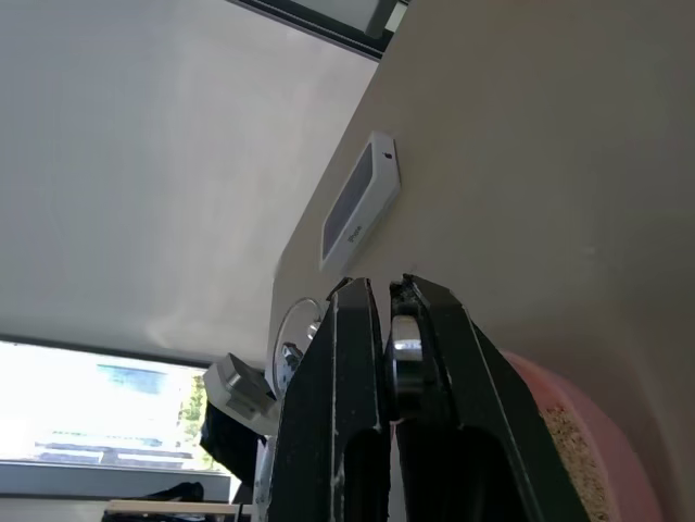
Give me the range from the camera to the spot at pixel <383, 164>.
Answer:
around 476 mm
distance camera the spot at pixel <376, 181>
Answer:
around 473 mm
Determine whether the spot at pixel <388, 209> is positioned farther from the camera than the spot at pixel <297, 374>. (Y/N)
Answer:
Y
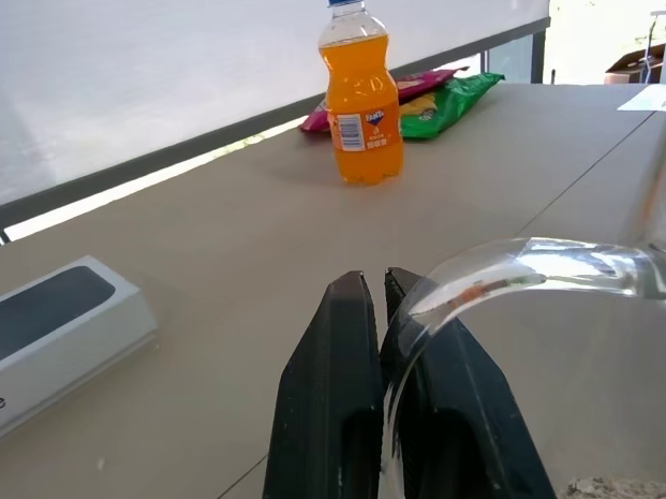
Give me the range from the camera to the spot at pixel <127, 158>.
Answer:
around 624 mm
distance camera the spot at pixel <30, 427>
Answer:
around 208 mm
Determine whether the spot at pixel <617, 126> is positioned farther from the camera than the spot at pixel <464, 81>. (Y/N)
Answer:
N
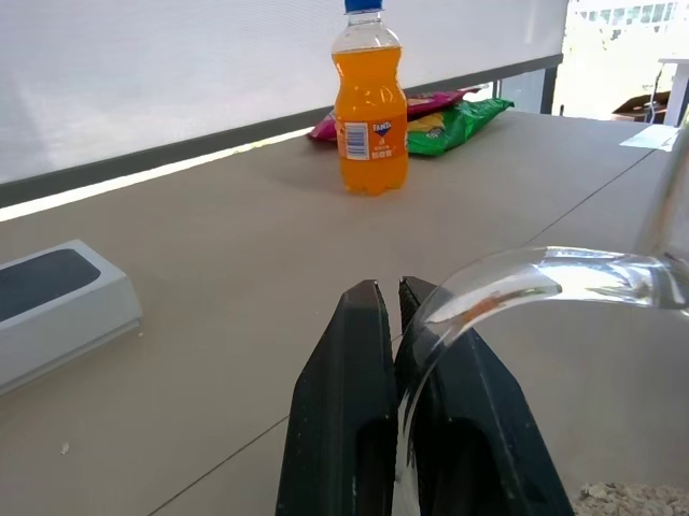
Give me the range from the camera to the spot at pixel <379, 323>.
Answer:
around 73 mm
distance camera the spot at pixel <453, 96>
Answer:
around 548 mm
Determine whether the spot at pixel <342, 108> is positioned farther from the camera than the spot at pixel <52, 165>. (Y/N)
Answer:
N
